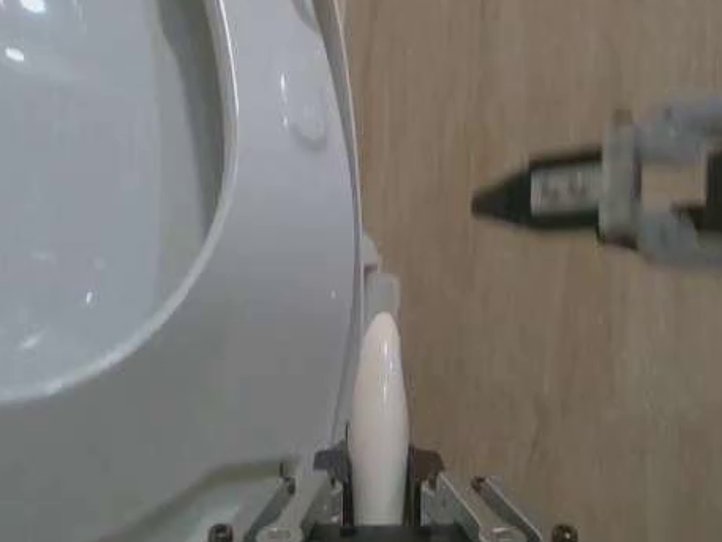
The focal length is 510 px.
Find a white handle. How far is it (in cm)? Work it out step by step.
Location: (379, 419)
Endpoints: (349, 418), (408, 418)
Size in pixels = 408 - 349 = 59 px
Actual size ~ 2.1 cm
Depth = focal length * actual size / size in pixels = 510 * 2.1 / 59 = 18.2 cm
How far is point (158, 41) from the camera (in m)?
0.306
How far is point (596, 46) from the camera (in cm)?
50.6
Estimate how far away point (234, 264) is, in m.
0.256
